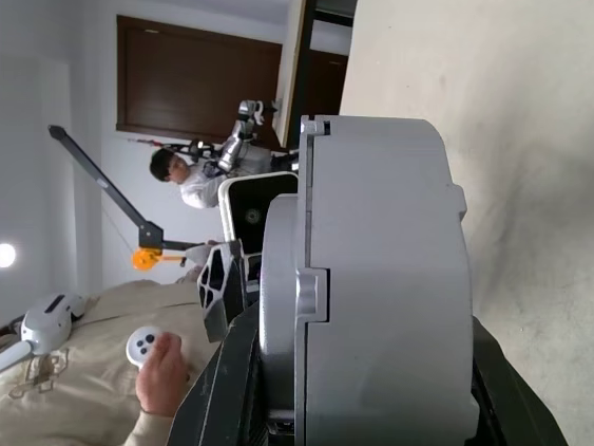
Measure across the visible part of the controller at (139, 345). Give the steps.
True size ≈ 4.9 cm
Edges: (130, 361), (151, 325)
Apparent size = √((151 - 130)² + (361 - 325)²) = 42 px
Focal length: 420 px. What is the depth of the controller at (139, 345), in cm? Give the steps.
Distance from the camera = focal length × true size / apparent size = 420 × 4.9 / 42 = 49.0 cm
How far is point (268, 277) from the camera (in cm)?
7.1
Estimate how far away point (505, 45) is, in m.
0.25
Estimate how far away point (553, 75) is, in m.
0.20
